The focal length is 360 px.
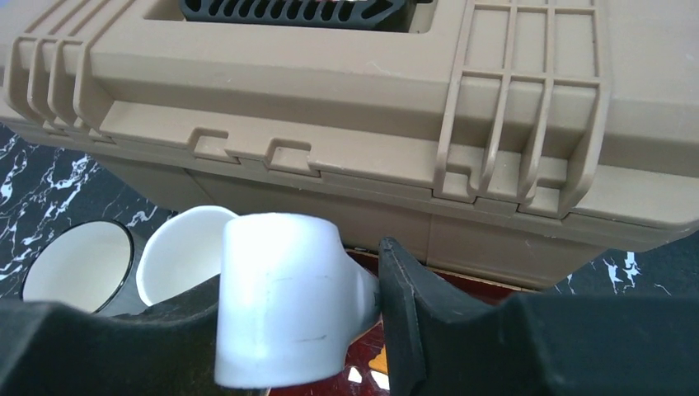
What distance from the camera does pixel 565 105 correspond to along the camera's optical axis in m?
0.139

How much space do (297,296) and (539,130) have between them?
11.8 centimetres

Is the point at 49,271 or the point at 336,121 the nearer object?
the point at 336,121

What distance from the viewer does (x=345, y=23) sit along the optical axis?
0.182m

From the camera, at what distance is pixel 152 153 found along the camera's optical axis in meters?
0.222

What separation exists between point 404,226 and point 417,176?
0.104 meters

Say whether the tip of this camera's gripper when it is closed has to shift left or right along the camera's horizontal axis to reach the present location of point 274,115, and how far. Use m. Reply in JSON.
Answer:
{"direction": "left", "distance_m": 0.032}

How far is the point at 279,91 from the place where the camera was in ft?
0.566

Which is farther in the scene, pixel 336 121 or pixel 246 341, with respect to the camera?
pixel 336 121

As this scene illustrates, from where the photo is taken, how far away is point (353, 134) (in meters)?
0.179

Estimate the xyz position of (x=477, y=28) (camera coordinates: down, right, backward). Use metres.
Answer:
(-0.079, 0.059, -0.163)

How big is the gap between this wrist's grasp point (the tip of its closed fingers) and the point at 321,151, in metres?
0.052

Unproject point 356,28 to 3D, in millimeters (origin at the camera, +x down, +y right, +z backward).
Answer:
(-89, 3, -182)

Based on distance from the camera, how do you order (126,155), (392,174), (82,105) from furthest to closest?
(126,155)
(82,105)
(392,174)

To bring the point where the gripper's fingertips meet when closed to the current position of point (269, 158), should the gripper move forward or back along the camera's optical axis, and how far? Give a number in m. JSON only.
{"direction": "forward", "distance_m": 0.039}

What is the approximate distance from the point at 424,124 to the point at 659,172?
9.7 centimetres

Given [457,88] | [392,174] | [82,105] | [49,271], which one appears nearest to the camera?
[457,88]

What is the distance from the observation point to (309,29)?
7.04 inches

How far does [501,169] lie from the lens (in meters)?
0.158

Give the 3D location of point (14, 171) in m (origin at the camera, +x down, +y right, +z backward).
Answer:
(-0.040, -0.447, -0.471)

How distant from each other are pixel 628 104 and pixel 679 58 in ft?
0.103

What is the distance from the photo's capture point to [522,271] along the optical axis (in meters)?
0.273

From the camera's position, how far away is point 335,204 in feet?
0.870

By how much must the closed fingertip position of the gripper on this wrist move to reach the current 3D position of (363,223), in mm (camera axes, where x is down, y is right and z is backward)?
(-1, 18, -133)

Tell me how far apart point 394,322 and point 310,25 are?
160mm
